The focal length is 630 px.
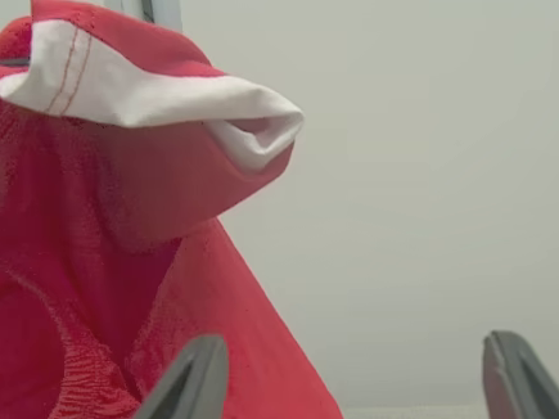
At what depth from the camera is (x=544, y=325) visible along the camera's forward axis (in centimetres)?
73.3

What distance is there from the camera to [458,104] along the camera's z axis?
0.709 m

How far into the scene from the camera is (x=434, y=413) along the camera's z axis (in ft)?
1.632

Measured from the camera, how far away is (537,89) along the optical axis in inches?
27.17

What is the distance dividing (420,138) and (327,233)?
0.155 m

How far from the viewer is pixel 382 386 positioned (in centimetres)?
78.9

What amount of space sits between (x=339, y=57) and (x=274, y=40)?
0.074 meters

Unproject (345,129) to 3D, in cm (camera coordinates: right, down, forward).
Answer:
(7.5, -9.0, 73.8)

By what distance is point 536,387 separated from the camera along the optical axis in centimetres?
8.5

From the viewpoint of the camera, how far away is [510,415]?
8.2 centimetres

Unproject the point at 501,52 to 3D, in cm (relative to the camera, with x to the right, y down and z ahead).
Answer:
(23.9, -16.9, 69.2)

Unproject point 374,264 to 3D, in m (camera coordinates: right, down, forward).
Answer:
(0.114, 0.065, 0.760)

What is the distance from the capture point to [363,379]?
79.2 centimetres

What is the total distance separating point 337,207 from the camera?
756 mm
